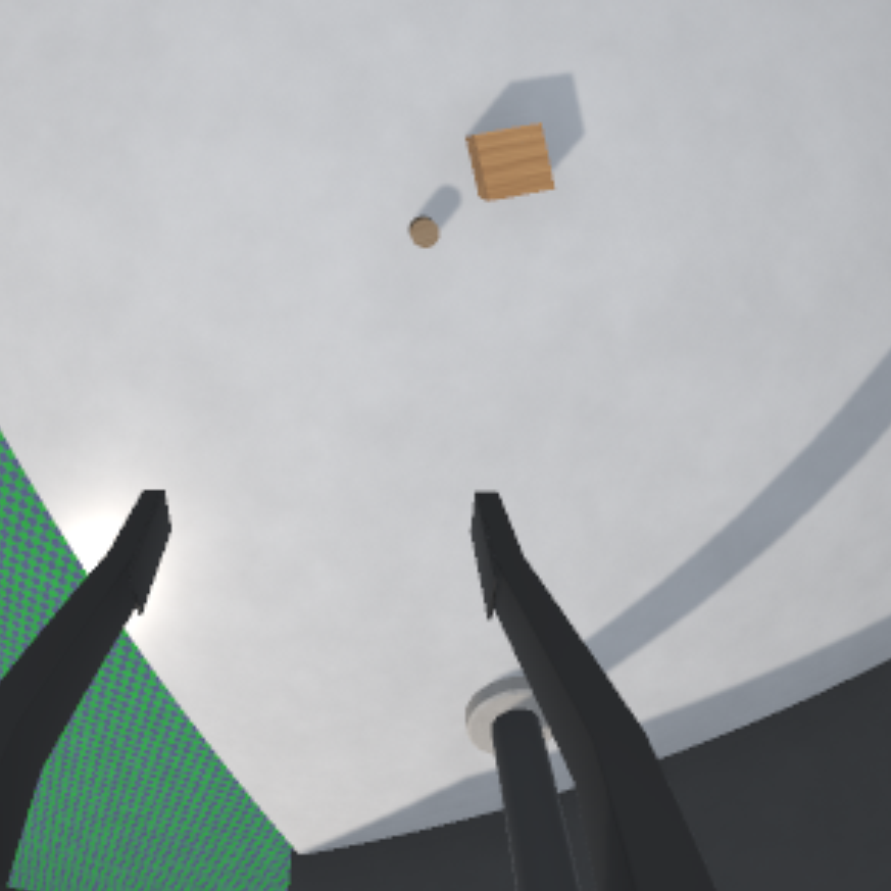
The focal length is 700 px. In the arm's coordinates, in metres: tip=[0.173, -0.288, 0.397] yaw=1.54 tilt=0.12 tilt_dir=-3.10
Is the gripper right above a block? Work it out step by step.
Block: at (509, 163)
Spot straight below the gripper: (351, 285)
Gap right in the picture ≈ 0.094 m
Gap up in the picture ≈ 0.085 m
Picture right, in the arm's axes = (cos(yaw), sin(yaw)) = (cos(1.54), sin(1.54)) = (0.031, 1.000)
Picture up, in the arm's axes = (-sin(yaw), cos(yaw)) = (-1.000, 0.031)
Move = gap right × picture right + gap up × picture up = 0.094 × (0.031, 1.000) + 0.085 × (-1.000, 0.031) = (-0.082, 0.097) m
Goal = tip + move = (0.173, -0.288) + (-0.082, 0.097) = (0.091, -0.191) m
Distance to move = √((-0.082)² + 0.097²) = 0.127 m
Lined up (within 0.02 m)? 0.127 ≥ 0.02, so no
